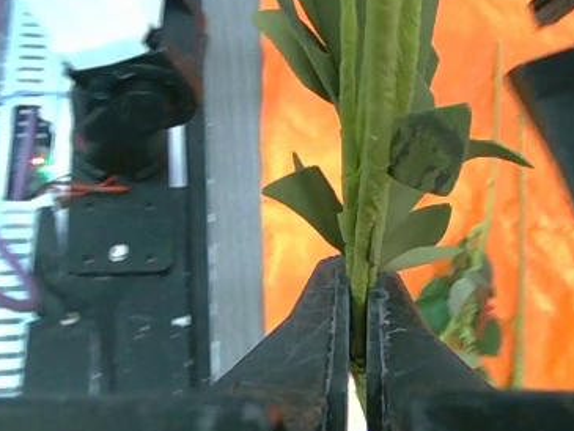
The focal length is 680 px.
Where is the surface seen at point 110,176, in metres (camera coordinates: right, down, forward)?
(-0.121, -0.027, 0.495)

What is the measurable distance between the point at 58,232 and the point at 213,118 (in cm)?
14.8

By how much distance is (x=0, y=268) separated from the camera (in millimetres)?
467

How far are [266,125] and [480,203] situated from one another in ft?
0.62

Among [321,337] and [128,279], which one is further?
[128,279]

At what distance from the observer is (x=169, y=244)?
19.15 inches

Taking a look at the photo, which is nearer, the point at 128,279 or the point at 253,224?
the point at 128,279

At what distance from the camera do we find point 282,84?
0.58 metres

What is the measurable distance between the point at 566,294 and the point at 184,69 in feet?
1.13

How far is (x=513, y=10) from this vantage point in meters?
0.67

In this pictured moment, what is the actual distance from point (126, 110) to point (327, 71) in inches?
12.74

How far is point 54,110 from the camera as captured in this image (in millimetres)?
528

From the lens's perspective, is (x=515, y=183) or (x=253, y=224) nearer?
(x=253, y=224)

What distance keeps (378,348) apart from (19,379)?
1.280 feet

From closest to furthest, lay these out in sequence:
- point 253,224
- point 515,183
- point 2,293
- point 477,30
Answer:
1. point 2,293
2. point 253,224
3. point 515,183
4. point 477,30

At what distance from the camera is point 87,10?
14.00 inches

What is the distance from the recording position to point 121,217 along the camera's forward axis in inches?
19.25

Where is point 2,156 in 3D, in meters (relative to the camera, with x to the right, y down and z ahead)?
(-0.197, -0.042, 0.504)

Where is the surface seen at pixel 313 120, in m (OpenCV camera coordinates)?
(0.024, -0.079, 0.566)

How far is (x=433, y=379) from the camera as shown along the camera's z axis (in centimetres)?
8.4

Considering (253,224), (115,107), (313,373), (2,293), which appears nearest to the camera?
(313,373)

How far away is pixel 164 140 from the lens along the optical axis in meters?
0.50

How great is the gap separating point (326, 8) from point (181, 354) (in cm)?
38.2
